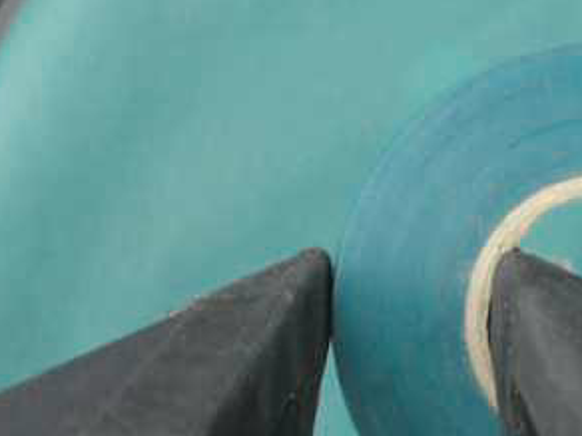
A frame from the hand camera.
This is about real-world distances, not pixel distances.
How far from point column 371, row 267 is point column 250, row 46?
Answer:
21.8 cm
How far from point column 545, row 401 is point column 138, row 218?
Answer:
26.8 cm
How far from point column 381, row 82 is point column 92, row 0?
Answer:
8.2 cm
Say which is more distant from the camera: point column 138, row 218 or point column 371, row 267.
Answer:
point column 138, row 218
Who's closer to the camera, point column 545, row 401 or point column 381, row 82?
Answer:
point column 545, row 401
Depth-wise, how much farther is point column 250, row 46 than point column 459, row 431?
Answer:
20.9 cm
